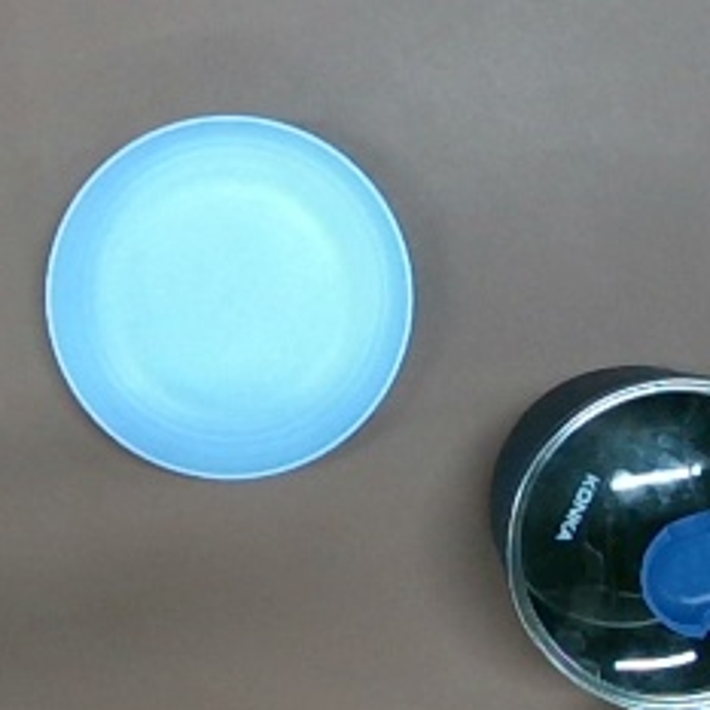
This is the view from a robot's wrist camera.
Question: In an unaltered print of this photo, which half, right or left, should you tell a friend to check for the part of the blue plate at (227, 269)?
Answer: Left.

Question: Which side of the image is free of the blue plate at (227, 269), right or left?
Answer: Right.

